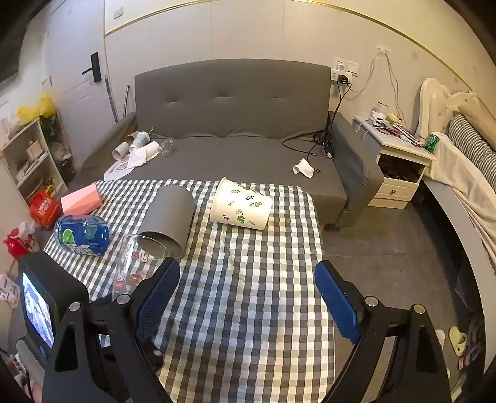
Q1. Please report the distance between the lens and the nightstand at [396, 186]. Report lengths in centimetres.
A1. The camera sees the nightstand at [396, 186] at a depth of 91.5 centimetres.

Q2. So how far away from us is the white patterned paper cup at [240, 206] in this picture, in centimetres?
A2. The white patterned paper cup at [240, 206] lies at roughly 26.8 centimetres from the camera.

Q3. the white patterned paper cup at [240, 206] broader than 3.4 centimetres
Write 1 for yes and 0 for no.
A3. 1

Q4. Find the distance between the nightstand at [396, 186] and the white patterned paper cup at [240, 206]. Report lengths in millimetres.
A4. The vector from the nightstand at [396, 186] to the white patterned paper cup at [240, 206] has a length of 1140 millimetres.

